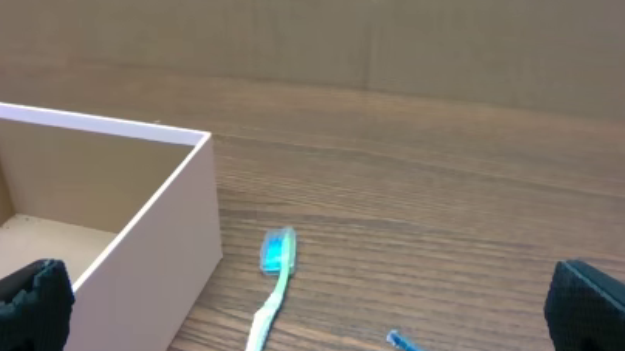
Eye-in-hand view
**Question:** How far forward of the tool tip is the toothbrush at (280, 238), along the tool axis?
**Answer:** Still 23.4cm.

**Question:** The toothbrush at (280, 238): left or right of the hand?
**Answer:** Going by the photo, left.

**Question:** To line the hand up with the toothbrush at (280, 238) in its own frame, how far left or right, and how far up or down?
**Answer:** You'd move 1.8cm left and 18.0cm down.

